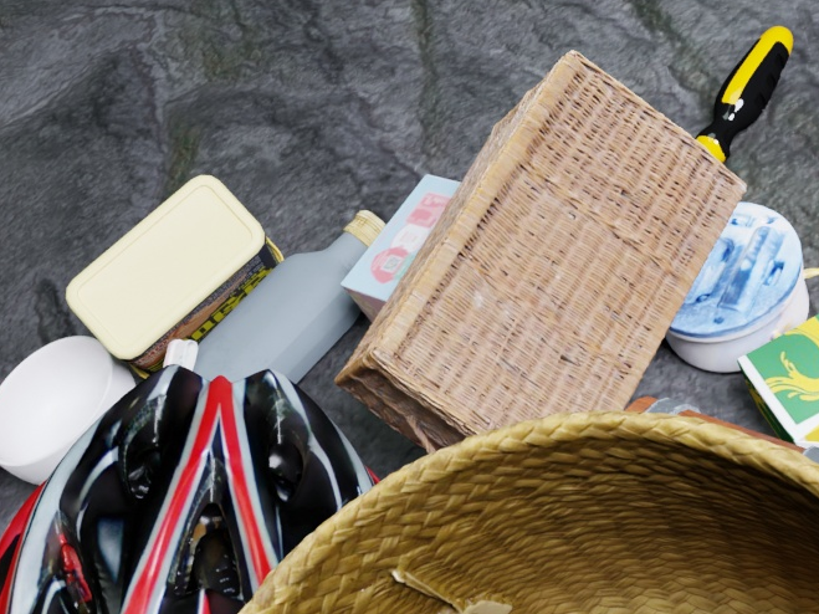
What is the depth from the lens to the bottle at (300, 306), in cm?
76.0
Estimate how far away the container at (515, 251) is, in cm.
57.4
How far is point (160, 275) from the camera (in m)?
0.734
